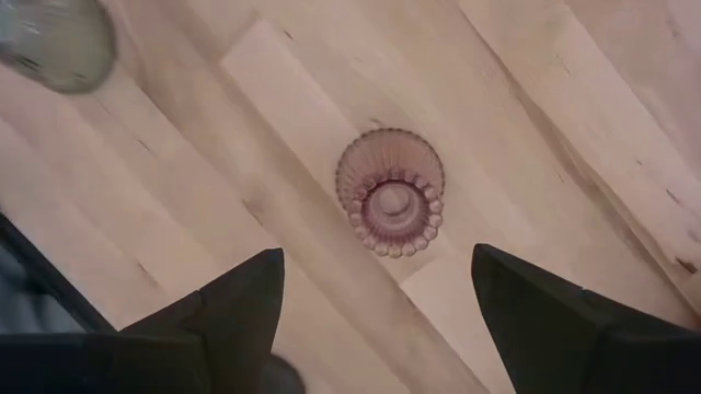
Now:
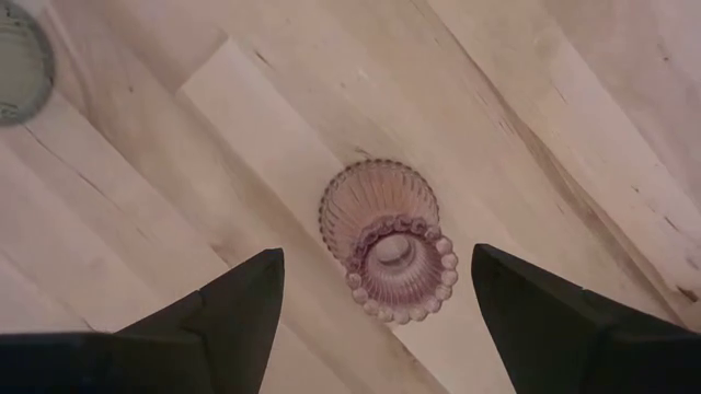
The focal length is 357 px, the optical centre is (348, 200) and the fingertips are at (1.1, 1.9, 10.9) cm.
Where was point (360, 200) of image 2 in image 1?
[369, 160]
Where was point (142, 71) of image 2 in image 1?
[186, 44]
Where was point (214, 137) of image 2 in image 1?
[247, 105]
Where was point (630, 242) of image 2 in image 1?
[631, 214]
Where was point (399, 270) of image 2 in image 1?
[398, 219]
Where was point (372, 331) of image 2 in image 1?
[382, 285]
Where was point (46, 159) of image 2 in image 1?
[109, 122]
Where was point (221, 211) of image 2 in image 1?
[253, 171]
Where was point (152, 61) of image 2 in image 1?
[195, 36]
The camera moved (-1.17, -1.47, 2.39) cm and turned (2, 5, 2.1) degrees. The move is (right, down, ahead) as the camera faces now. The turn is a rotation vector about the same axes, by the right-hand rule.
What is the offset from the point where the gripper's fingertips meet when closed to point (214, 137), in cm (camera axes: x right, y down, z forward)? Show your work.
Match in image 1: (247, 105)
Lens distortion: small
Corrected for the turn = (247, 105) rotated by (-2, -5, -2.1) degrees = (210, 120)
Disparity in y = 120 - 137 = -17 px
Pixels from centre = 120 - 200 = -80 px
Depth = (focal length × move down - pixels from centre × move ahead) / disparity = (357 × (-1.47) - (-80) × 2.39) / (-17) = (-524.79 - (-191.2)) / (-17) = -333.59 / (-17) = 19.6 cm
Right of the camera = (x - centre x) × depth / focal length = (214 - 348) × 19.6 / 357 = -7.4 cm
Down from the camera = (y - centre y) × depth / focal length = (137 - 200) × 19.6 / 357 = -3.5 cm
From the fingertips = (right, down, depth) - fingertips = (-7.4, -3.5, 19.6) - (1.1, 1.9, 10.9) = (-8.5, -5.4, 8.7) cm
Is that point where the fingertips would close? no
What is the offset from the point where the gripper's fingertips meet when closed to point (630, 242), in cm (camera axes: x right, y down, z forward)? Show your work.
Match in image 1: (631, 214)
Lens distortion: small
Corrected for the turn = (631, 214) rotated by (-2, -5, -2.1) degrees = (584, 216)
Disparity in x = 584 - 630 = -46 px
Pixels from centre = 584 - 348 = 236 px
Depth = (focal length × move right - pixels from centre × move ahead) / disparity = (357 × (-1.17) - 236 × 2.39) / (-46) = (-417.69 - 564.04) / (-46) = -981.73 / (-46) = 21.3 cm
Right of the camera ≈ 17.1 cm
Down from the camera ≈ 2.6 cm
From the fingertips = (right, down, depth) - fingertips = (17.1, 2.6, 21.3) - (1.1, 1.9, 10.9) = (16.0, 0.7, 10.4) cm
Is that point where the fingertips would close? no
